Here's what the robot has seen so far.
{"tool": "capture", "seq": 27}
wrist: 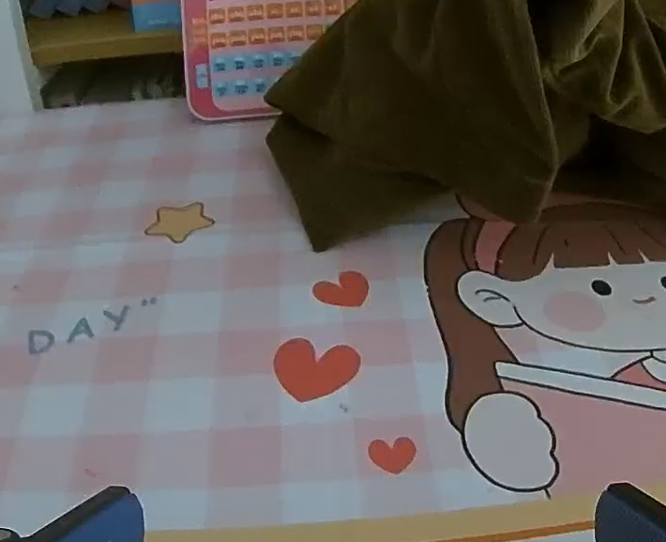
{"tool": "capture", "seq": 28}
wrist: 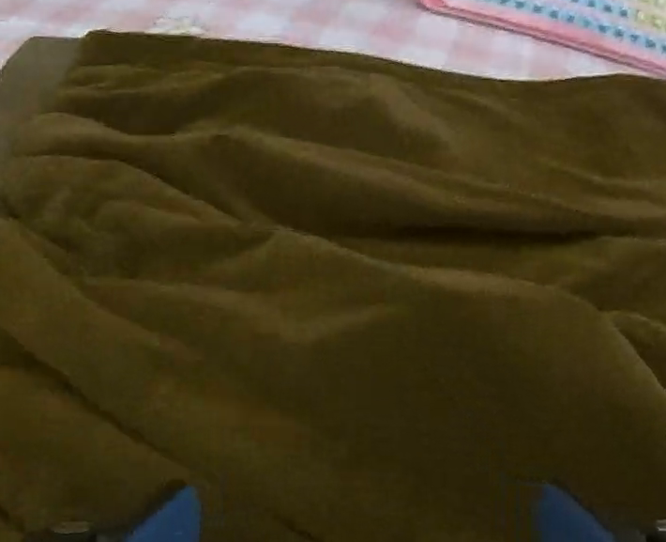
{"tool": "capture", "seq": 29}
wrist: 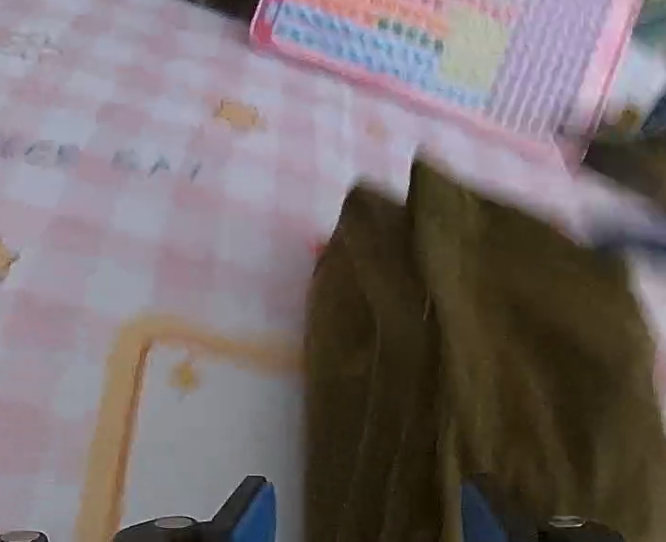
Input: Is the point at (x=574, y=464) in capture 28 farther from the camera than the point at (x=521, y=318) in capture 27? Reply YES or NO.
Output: NO
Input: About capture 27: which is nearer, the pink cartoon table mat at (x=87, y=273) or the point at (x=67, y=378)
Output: the point at (x=67, y=378)
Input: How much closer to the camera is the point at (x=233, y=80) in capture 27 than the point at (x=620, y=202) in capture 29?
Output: 7.0 inches
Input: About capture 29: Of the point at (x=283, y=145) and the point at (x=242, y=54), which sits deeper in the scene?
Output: the point at (x=242, y=54)
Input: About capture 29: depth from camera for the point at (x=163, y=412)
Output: approximately 9.8 inches
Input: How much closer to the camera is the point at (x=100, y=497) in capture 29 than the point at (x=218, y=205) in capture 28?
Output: 2.3 inches
